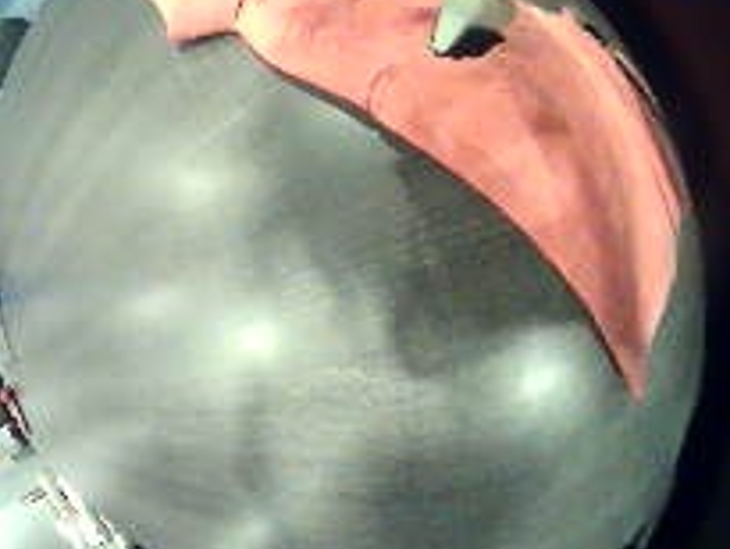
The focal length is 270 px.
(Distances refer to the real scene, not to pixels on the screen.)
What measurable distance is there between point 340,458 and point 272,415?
4.6 cm

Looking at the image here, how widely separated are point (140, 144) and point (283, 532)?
314mm

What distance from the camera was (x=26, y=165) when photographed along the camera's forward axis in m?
0.158

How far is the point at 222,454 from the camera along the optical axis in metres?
0.144

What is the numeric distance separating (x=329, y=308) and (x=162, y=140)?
0.496ft

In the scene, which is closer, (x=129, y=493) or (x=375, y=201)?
(x=375, y=201)

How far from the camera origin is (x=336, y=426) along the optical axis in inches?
5.18

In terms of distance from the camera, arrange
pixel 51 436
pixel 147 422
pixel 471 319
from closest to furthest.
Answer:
1. pixel 471 319
2. pixel 147 422
3. pixel 51 436

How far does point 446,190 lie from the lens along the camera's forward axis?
0.118 metres

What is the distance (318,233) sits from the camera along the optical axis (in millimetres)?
125

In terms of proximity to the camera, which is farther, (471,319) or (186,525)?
(186,525)

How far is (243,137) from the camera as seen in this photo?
125 millimetres

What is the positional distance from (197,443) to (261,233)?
16.4 cm

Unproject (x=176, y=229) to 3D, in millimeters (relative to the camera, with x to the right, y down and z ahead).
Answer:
(-111, -32, 134)

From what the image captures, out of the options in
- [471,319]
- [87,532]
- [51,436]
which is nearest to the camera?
[471,319]

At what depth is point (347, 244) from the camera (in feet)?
0.408

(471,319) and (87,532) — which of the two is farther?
(87,532)

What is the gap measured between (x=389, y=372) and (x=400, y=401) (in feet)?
0.052

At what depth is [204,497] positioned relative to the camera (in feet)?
0.494

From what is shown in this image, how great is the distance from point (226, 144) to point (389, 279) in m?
0.110

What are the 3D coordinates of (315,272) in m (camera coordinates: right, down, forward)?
(-0.023, -0.001, 0.127)

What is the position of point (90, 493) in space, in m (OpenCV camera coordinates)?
(-0.456, 0.427, 0.203)

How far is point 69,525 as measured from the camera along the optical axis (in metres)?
0.610
